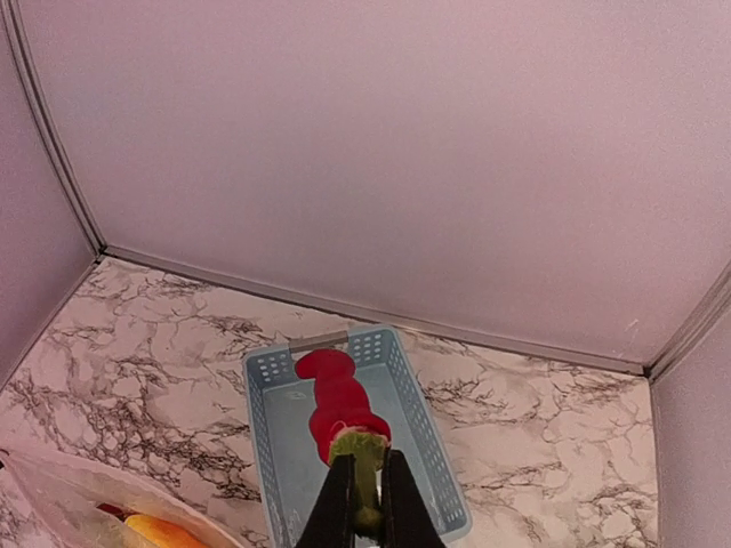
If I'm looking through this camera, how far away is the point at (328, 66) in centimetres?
40.8 centimetres.
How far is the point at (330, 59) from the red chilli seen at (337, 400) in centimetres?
38.7 centimetres.
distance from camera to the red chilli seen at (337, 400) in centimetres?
14.5 centimetres.
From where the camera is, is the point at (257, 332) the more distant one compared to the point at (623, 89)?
Yes.
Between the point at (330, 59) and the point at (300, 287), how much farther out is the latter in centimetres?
29.1 centimetres.
